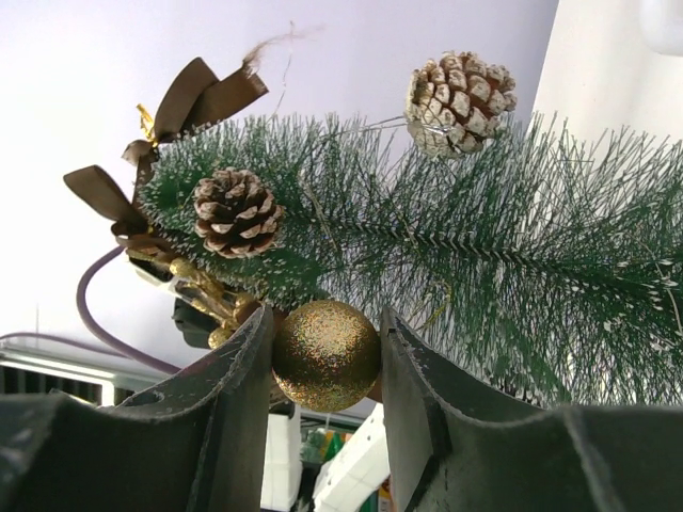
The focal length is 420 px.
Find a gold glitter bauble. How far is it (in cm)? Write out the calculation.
Location: (327, 357)
Edges: (326, 300), (326, 412)
Size in the image = 412 − 300 = 112 px
True size ≈ 3.4 cm
Distance = focal length × true size ÷ size in the image = 420 × 3.4 ÷ 112 = 12.8 cm
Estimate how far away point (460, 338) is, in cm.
20.8
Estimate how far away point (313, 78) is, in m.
0.681
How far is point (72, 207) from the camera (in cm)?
77.0
